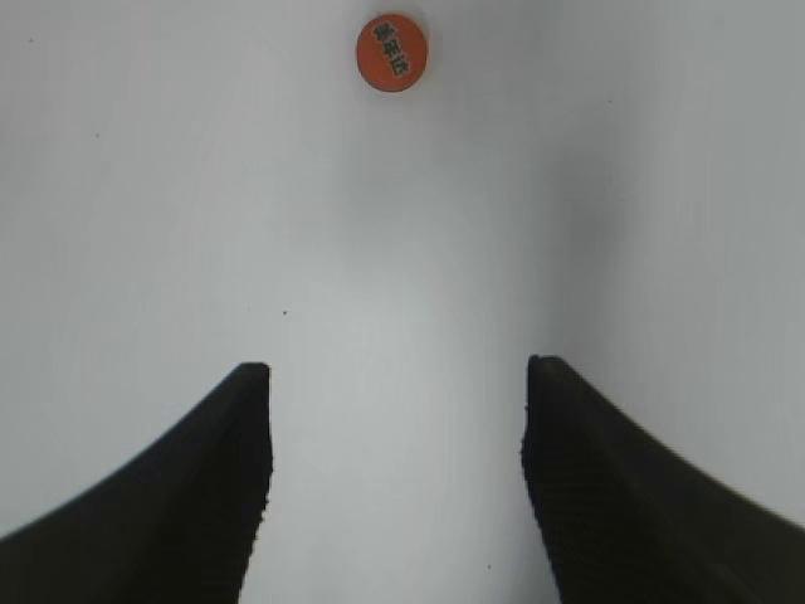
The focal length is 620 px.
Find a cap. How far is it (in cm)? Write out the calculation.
Location: (391, 53)
Edge pixels: (356, 52), (428, 52)
Span in pixels = 428 − 356 = 72 px
True span ≈ 2.9 cm
Depth = focal length × true span / span in pixels = 620 × 2.9 / 72 = 25.0 cm
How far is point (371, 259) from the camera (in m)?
0.27
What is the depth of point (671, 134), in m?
0.26
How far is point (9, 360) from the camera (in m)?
0.28
